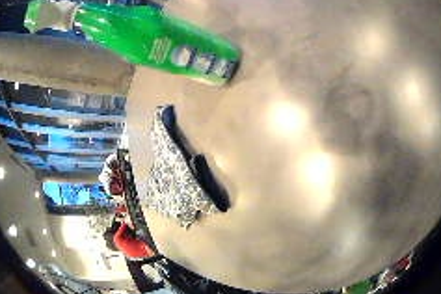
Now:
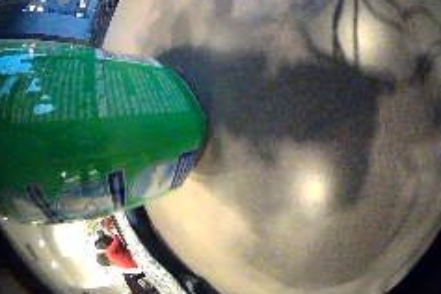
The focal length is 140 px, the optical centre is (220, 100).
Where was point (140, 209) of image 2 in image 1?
[173, 120]
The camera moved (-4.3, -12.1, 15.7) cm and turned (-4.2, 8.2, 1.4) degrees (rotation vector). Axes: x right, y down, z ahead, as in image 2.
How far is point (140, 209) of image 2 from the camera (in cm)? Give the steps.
Match in image 1: (173, 120)
Lens distortion: too large to triangulate
Depth ≈ 14.3 cm
